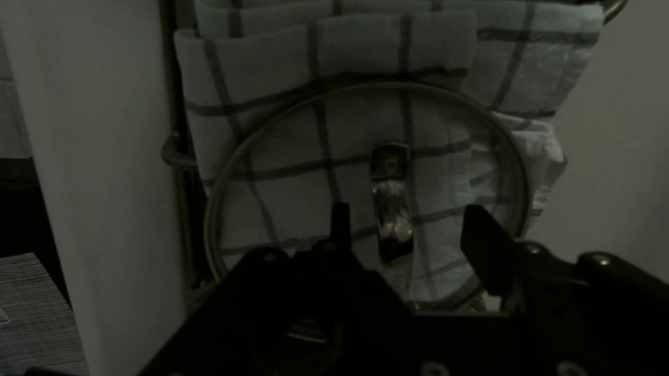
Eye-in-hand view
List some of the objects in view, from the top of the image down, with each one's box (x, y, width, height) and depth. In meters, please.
- white checkered towel: [175, 0, 428, 301], 0.157 m
- gray woven mat: [0, 253, 88, 122], 0.484 m

